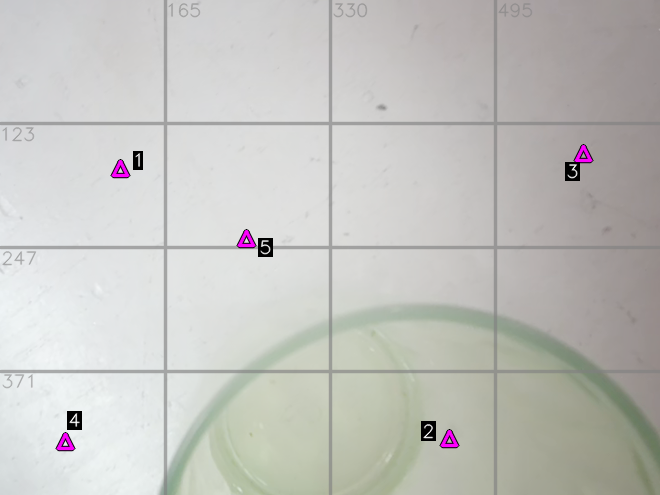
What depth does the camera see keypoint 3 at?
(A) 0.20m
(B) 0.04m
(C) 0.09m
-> A
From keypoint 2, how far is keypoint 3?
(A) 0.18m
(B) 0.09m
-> B
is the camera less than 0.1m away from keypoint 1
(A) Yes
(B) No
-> B
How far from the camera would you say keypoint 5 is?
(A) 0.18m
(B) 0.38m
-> A
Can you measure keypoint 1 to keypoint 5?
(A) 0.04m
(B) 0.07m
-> A
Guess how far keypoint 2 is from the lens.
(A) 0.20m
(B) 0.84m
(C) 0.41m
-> A
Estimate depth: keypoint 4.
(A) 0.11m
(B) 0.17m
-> B
